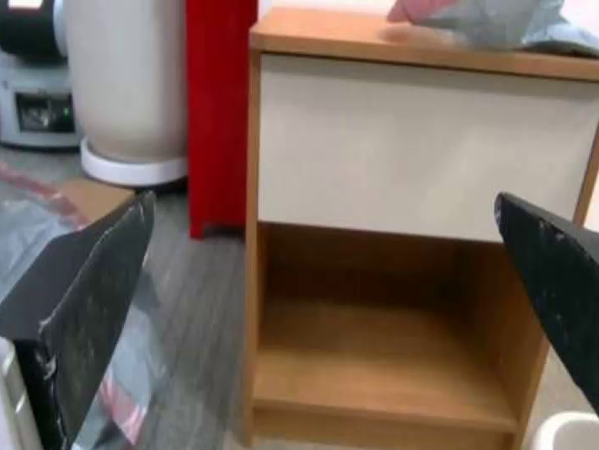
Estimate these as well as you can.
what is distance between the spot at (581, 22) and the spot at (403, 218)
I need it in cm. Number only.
49.6

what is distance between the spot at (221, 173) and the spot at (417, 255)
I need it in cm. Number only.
46.5

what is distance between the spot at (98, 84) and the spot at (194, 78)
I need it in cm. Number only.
29.9

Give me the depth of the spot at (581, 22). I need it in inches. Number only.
27.7

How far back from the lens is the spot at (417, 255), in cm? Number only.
84.2

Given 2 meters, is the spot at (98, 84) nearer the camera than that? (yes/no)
yes

